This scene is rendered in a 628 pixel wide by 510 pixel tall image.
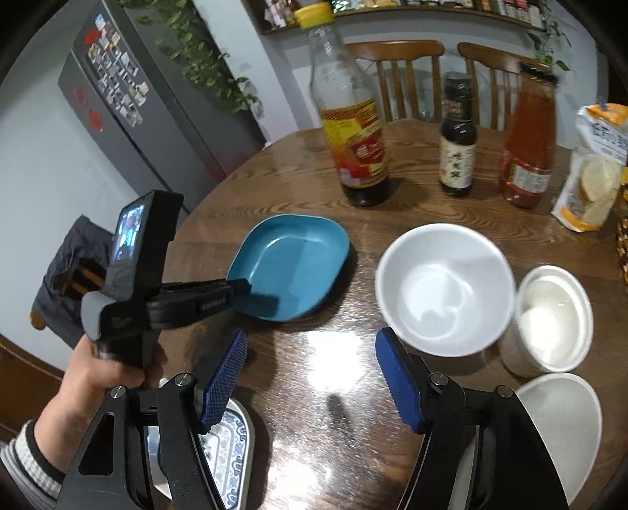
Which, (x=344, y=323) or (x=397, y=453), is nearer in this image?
(x=397, y=453)

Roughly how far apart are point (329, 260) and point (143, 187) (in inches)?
62.85

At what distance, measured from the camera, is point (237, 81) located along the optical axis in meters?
0.919

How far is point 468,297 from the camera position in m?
0.191

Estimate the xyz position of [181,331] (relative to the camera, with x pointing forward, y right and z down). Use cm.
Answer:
(28.4, -17.5, 8.5)

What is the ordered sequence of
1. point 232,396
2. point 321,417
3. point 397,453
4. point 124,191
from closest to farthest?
point 397,453, point 321,417, point 232,396, point 124,191

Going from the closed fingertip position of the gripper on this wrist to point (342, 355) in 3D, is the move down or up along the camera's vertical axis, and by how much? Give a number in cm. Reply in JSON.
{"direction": "down", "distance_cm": 4.3}

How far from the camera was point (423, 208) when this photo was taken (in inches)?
10.75

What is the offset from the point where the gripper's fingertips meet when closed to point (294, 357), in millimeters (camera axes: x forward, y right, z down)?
(93, -18, 49)

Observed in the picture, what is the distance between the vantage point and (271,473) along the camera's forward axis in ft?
0.528

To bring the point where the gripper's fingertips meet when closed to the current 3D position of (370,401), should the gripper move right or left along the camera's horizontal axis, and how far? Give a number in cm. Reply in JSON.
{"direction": "right", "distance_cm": 4.8}

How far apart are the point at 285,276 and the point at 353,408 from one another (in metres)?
0.159

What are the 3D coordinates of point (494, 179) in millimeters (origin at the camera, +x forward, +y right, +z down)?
(261, 267, -130)

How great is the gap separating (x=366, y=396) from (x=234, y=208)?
0.353 metres

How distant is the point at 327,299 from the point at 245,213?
8.48 inches

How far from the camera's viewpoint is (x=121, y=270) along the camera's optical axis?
13.2 centimetres

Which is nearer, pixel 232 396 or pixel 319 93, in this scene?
pixel 319 93

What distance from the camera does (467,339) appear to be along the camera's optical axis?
158mm

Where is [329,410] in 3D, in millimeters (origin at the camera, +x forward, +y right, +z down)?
(184, 16, 123)

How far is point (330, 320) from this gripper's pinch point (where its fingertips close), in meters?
0.106

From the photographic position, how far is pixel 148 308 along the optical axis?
134 millimetres

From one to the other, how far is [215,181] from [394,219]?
1043 millimetres

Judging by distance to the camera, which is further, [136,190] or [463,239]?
[136,190]

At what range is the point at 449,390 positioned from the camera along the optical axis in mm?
62

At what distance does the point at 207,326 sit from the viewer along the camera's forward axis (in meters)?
0.275

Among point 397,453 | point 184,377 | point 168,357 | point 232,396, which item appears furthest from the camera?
point 168,357

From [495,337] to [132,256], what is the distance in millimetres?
258
